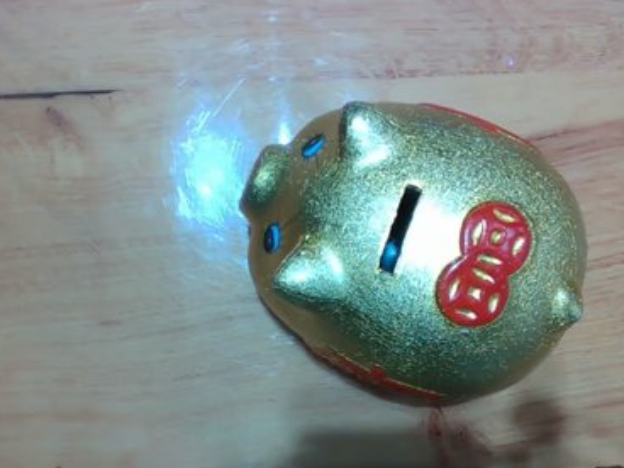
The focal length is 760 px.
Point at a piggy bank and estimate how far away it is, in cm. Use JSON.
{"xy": [411, 209], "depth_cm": 30.6}
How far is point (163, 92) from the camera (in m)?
0.42
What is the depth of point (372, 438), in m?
0.43
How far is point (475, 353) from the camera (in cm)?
31.7
